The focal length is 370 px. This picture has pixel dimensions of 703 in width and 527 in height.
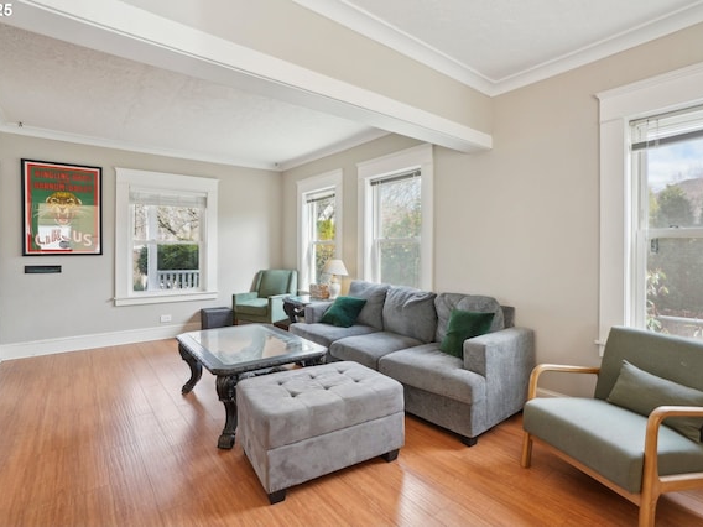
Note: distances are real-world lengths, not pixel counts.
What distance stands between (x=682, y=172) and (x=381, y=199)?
2714 mm

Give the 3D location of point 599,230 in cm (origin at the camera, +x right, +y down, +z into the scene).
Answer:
(171, -23, 259)

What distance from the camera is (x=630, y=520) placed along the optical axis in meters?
1.76

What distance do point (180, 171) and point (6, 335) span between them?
9.17ft

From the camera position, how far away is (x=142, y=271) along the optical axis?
5.17 m

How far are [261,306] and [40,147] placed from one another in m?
3.18

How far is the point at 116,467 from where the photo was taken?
218 cm

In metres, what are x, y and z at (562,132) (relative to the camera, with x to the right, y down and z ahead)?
(1.57, -0.97, 2.79)

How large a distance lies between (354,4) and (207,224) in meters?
4.12

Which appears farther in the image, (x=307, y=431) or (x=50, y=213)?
(x=50, y=213)

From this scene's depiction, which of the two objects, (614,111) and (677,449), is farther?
(614,111)

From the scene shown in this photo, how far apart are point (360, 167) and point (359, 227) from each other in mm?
713

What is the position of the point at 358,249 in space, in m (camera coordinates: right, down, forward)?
(0.08, -0.18, 4.60)

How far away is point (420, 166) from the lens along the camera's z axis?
3.84 metres

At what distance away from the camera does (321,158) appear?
529 cm

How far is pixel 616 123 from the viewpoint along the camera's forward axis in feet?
8.18

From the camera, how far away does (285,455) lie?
1.87 m

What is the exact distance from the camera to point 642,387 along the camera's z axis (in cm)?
199

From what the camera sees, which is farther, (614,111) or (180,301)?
(180,301)

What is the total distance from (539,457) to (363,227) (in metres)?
2.93

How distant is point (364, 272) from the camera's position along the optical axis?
14.9ft

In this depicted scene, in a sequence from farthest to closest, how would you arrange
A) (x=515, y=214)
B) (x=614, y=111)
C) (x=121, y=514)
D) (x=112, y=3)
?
(x=515, y=214) > (x=614, y=111) > (x=121, y=514) > (x=112, y=3)

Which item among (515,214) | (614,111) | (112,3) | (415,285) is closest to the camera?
(112,3)
